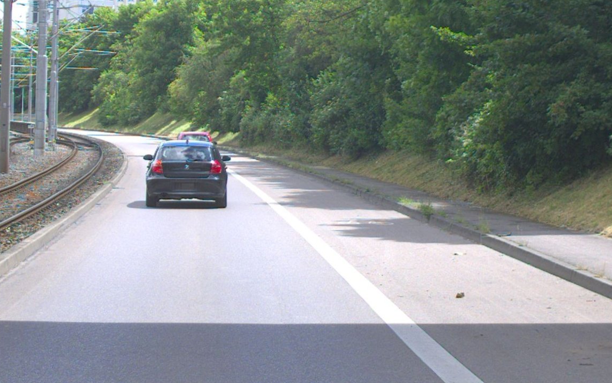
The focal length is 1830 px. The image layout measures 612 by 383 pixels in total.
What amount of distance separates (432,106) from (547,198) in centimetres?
1779

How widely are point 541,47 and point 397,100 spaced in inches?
1190

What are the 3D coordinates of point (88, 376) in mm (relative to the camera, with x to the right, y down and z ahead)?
(-1437, 1214, 12071)

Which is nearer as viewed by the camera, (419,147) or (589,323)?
(589,323)

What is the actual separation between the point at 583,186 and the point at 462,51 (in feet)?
36.6

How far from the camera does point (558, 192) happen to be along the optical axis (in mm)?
34226

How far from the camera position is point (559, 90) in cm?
3221

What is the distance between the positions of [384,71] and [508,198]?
76.1 ft

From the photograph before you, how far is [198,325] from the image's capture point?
620 inches

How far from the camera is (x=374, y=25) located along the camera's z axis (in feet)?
227

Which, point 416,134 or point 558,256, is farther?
point 416,134

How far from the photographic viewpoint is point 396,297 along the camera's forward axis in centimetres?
1842

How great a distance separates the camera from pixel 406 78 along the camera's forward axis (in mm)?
58979

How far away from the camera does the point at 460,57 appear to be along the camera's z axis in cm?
4422

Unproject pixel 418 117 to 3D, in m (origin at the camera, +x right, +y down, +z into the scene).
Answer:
(3.49, -2.27, 56.86)

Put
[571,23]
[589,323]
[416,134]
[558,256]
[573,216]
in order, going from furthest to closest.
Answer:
[416,134], [571,23], [573,216], [558,256], [589,323]

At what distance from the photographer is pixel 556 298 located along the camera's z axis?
18591mm

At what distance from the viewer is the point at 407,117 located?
58351mm

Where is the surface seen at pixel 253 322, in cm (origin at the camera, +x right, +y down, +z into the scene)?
(-46, 114, 1597)

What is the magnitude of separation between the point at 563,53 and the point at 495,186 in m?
7.11

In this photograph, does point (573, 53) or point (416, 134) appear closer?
point (573, 53)

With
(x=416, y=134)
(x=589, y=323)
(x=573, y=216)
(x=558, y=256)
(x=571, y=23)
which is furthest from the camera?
(x=416, y=134)

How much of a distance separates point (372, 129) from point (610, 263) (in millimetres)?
43975
